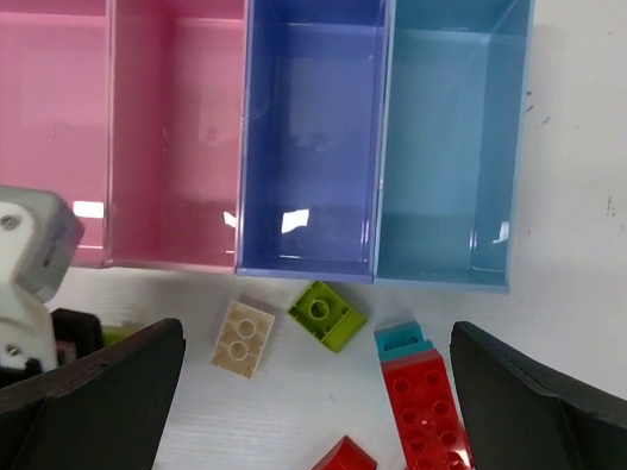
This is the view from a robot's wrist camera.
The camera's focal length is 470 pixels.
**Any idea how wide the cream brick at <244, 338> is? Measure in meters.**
roughly 0.032 meters

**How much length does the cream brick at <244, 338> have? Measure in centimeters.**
roughly 4.7 centimeters

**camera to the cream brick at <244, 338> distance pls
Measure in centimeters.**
roughly 31.2 centimeters

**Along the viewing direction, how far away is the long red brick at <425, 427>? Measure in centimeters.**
roughly 23.4 centimeters

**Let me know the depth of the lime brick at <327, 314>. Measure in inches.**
roughly 12.2 inches

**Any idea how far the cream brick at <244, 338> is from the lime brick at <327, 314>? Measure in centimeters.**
roughly 5.8 centimeters

